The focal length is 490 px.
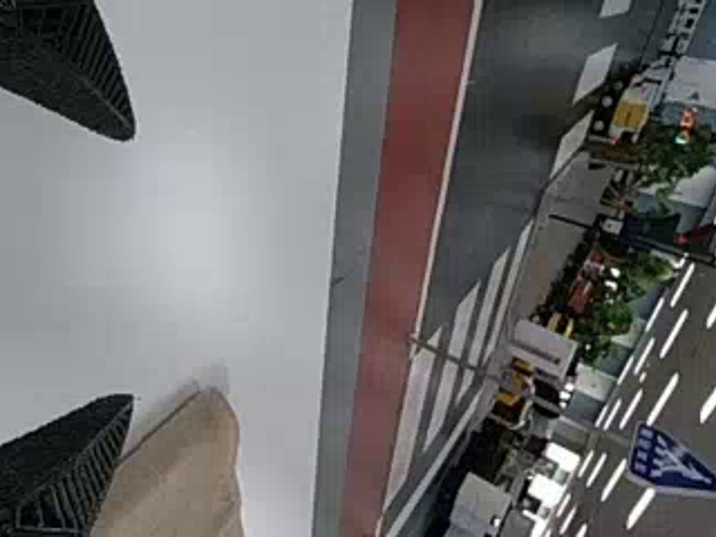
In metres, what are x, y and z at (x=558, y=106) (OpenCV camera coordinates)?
(2.192, -1.785, 5.435)

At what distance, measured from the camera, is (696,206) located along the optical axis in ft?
39.395

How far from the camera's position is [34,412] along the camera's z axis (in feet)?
0.998

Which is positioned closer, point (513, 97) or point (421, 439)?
point (513, 97)

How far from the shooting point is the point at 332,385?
2765 mm

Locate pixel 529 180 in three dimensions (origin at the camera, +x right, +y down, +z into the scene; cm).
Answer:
(189.0, -98.2, 548.9)

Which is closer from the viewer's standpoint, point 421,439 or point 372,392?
point 372,392

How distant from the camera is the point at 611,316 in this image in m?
10.718

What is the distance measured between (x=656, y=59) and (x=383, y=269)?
13.221 meters

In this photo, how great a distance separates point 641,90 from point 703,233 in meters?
3.146

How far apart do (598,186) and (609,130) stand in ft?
4.591

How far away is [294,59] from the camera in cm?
37.4

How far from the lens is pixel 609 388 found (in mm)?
12724

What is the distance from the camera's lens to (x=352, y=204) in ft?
7.250

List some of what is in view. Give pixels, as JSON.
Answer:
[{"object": "towel", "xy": [191, 475]}]

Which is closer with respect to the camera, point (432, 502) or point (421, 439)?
point (421, 439)

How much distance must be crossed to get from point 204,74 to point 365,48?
1.713m

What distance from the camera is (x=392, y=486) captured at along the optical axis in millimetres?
5119
